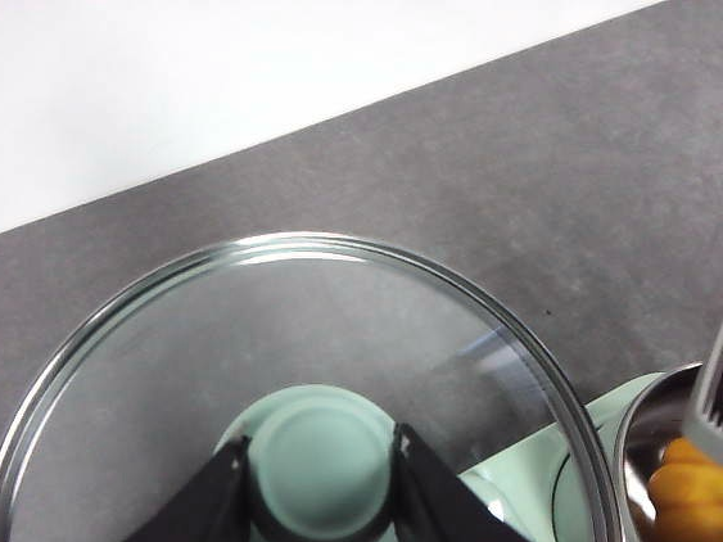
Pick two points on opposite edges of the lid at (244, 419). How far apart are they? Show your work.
Physical size ≈ 15.5 cm
Endpoints: (12, 424), (584, 413)
Size in pixels = √((584 - 12)² + (424 - 413)²) = 572 px
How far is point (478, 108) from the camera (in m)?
0.620
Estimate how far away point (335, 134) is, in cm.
60.2
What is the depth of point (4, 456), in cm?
14.8
